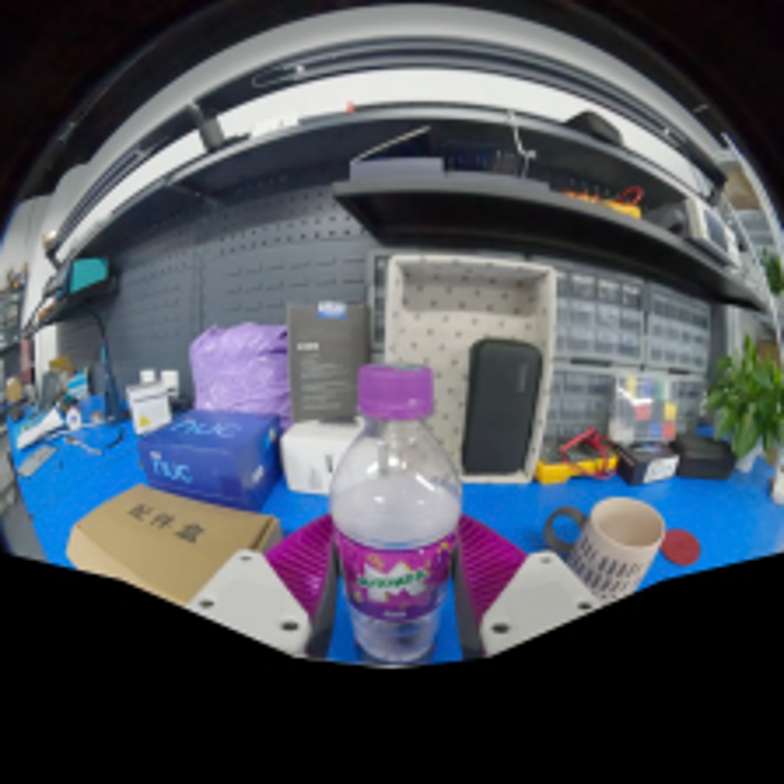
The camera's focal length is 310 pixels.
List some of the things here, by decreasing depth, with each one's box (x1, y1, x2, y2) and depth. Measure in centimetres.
1. white box: [126, 382, 172, 434]; 60.8 cm
2. purple plastic bag: [189, 322, 290, 430]; 49.1 cm
3. white fabric storage bin: [385, 256, 556, 483]; 48.7 cm
4. gray box: [287, 301, 371, 424]; 47.7 cm
5. black power bank: [462, 340, 542, 476]; 42.7 cm
6. white box: [280, 420, 360, 494]; 42.4 cm
7. blue box: [136, 410, 280, 511]; 32.7 cm
8. beige mug: [542, 497, 665, 602]; 23.6 cm

